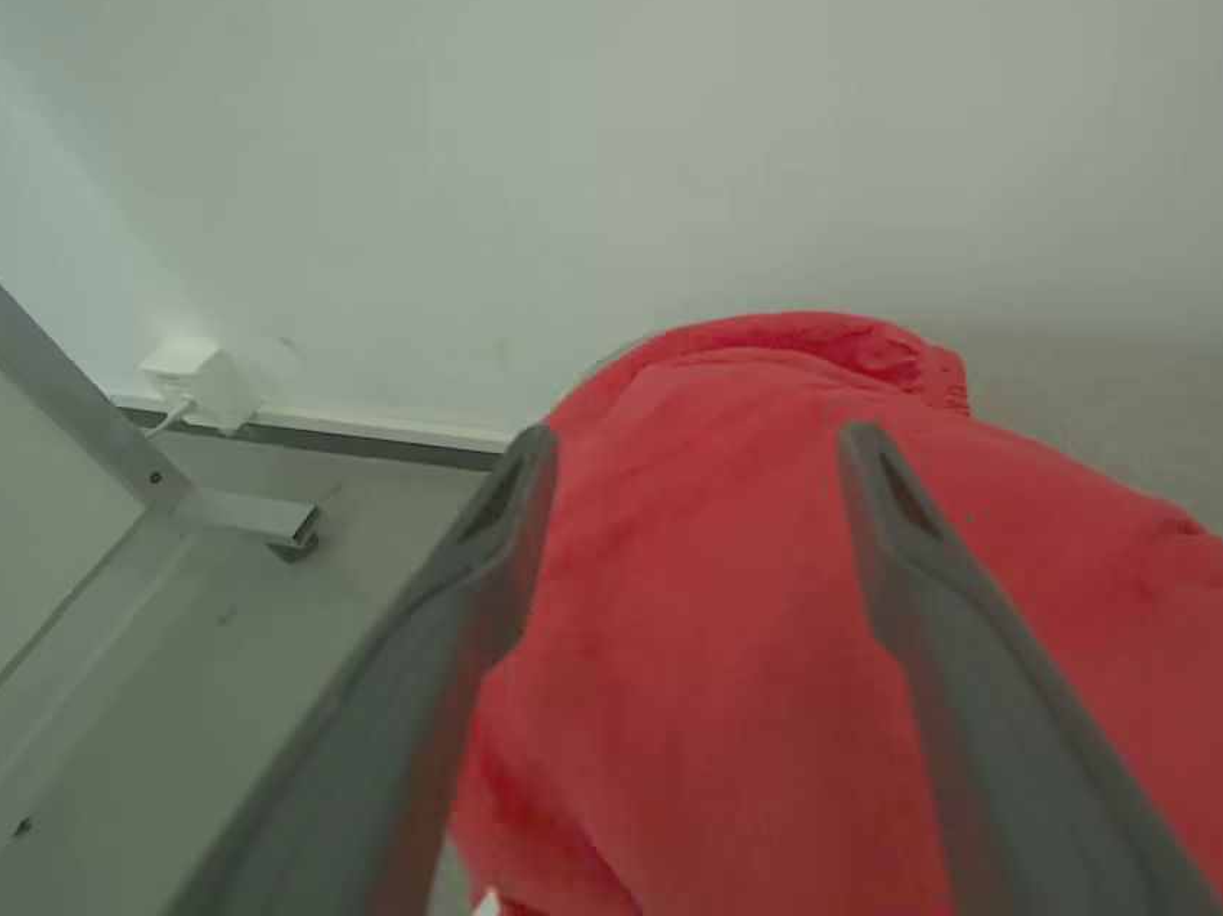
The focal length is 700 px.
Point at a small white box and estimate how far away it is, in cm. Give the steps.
Pixel: (190, 371)
Opposite edges: (168, 342), (236, 429)
Apparent size = √((236 - 168)² + (429 - 342)²) = 110 px
Physical size ≈ 11.5 cm
Distance from the camera = focal length × physical size / apparent size = 700 × 11.5 / 110 = 73.2 cm
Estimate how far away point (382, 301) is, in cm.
61.1
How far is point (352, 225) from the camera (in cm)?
56.3
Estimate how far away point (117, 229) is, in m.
0.64
